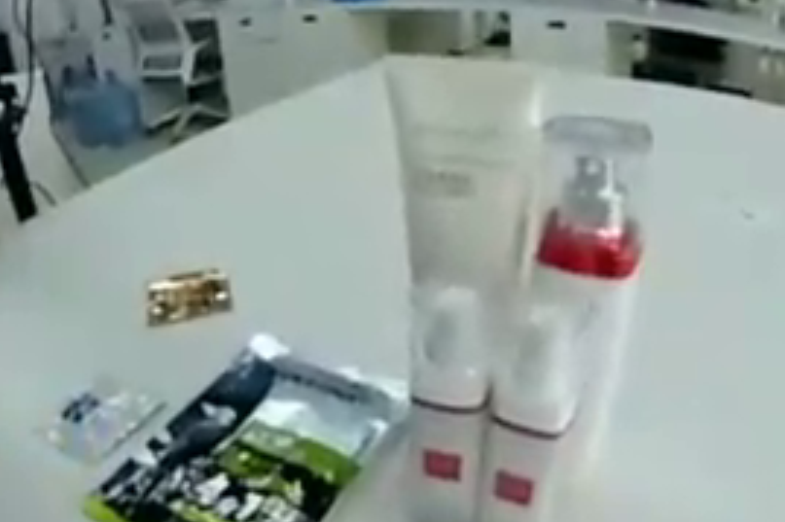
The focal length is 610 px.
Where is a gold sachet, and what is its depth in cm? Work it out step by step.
Pixel: (188, 298)
Endpoints: (146, 306), (229, 287)
Size in pixels = √((229 - 146)² + (306 - 287)²) = 85 px
Physical size ≈ 6.5 cm
Distance = focal length · physical size / size in pixels = 610 · 6.5 / 85 = 46.6 cm
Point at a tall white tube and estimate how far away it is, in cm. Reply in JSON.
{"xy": [462, 188], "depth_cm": 21.8}
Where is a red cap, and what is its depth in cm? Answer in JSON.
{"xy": [588, 261], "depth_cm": 19.7}
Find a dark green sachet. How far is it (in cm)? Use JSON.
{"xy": [243, 476], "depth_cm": 28.9}
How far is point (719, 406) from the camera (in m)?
0.287
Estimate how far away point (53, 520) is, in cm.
27.7
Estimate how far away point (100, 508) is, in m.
0.280
